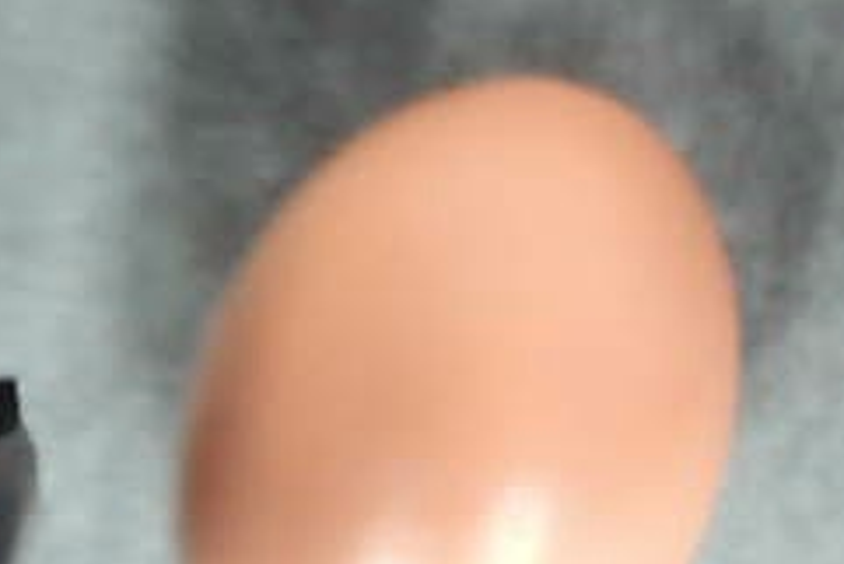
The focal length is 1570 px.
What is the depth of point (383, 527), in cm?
11.7
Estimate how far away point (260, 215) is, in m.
0.154
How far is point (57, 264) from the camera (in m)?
0.156
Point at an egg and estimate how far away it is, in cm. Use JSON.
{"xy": [464, 425], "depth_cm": 11.7}
